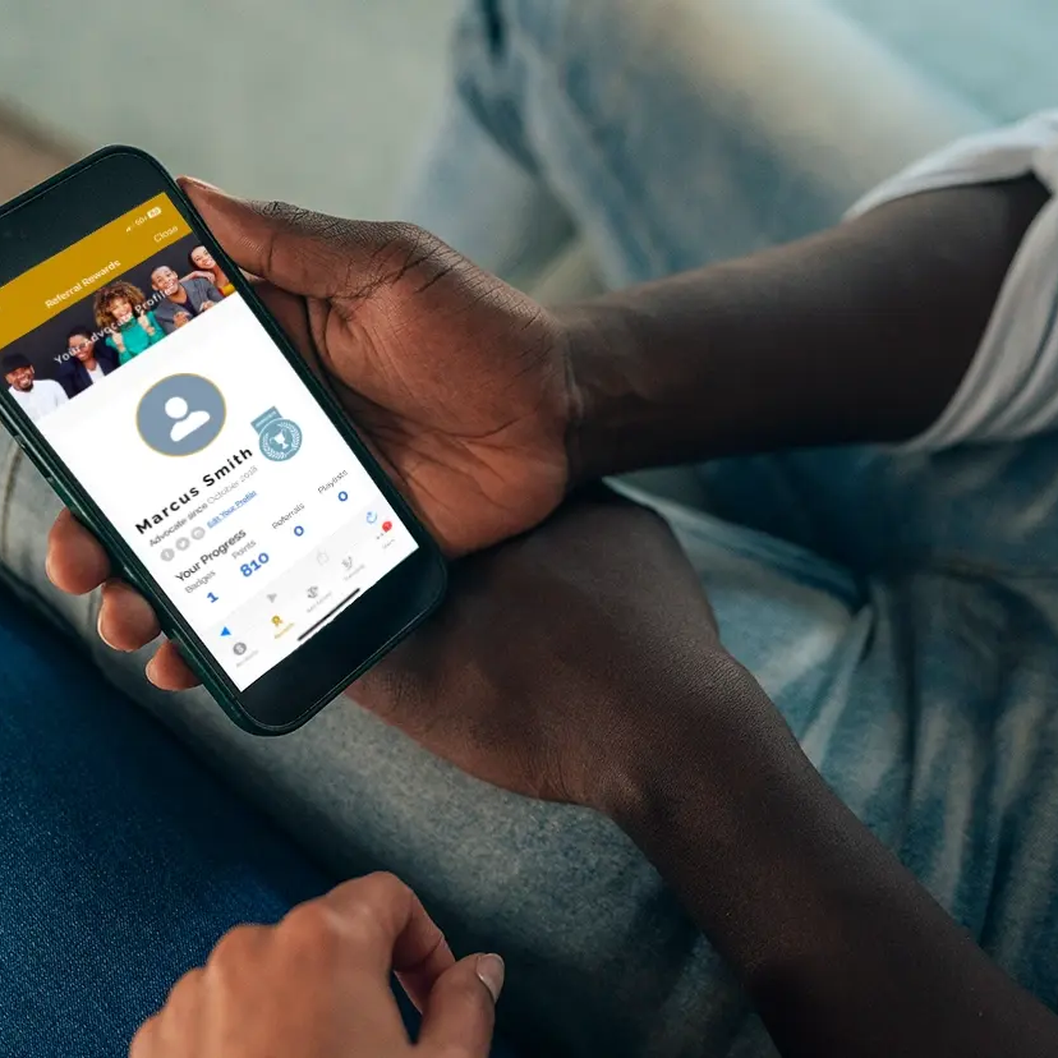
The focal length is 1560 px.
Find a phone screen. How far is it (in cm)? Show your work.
Position in the image: (191, 435)
Endpoints: (51, 257), (330, 620)
Size in pixels = sqrt((330 - 51)^2 + (620 - 257)^2) = 458 px
True size: about 12.2 cm
Distance from the camera = focal length * true size / size in pixels = 1560 * 12.2 / 458 = 41.6 cm
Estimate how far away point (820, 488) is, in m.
0.513
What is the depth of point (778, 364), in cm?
46.0
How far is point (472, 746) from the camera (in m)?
0.420
